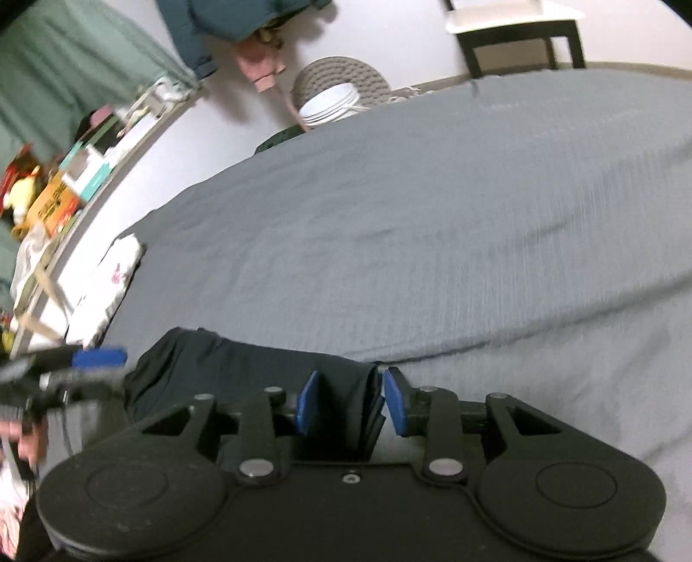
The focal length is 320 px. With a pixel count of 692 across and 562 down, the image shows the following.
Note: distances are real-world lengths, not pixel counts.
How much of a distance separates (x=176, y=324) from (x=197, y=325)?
0.046 meters

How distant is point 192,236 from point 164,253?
0.080 metres

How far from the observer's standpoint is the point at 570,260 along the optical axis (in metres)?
0.150

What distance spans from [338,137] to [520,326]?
12.01 inches

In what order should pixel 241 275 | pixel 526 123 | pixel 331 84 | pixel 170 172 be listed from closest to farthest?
1. pixel 526 123
2. pixel 241 275
3. pixel 170 172
4. pixel 331 84

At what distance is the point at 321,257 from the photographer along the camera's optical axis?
253mm

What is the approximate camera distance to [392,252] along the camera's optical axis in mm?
218

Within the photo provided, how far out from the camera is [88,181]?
2.507 feet

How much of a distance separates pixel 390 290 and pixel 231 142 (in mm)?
1330

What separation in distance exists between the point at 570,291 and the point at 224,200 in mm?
427

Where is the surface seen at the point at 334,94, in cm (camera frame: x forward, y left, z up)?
(107.7, 6.5, 79.4)

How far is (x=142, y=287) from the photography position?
43.8cm

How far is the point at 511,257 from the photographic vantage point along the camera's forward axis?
0.558ft

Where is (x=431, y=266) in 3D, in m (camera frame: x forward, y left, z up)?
(0.196, -0.049, 0.020)

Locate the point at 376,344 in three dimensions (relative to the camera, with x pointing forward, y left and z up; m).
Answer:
(0.187, -0.014, -0.027)

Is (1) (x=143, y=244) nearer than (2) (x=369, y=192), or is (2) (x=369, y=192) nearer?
(2) (x=369, y=192)

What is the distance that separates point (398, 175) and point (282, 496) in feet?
0.840

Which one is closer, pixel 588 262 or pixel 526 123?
pixel 588 262

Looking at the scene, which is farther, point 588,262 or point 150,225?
point 150,225

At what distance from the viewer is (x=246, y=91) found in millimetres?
1260

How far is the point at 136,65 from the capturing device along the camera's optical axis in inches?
31.45

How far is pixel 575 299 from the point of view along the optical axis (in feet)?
0.455

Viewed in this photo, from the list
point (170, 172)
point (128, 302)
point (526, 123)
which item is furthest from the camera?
point (170, 172)
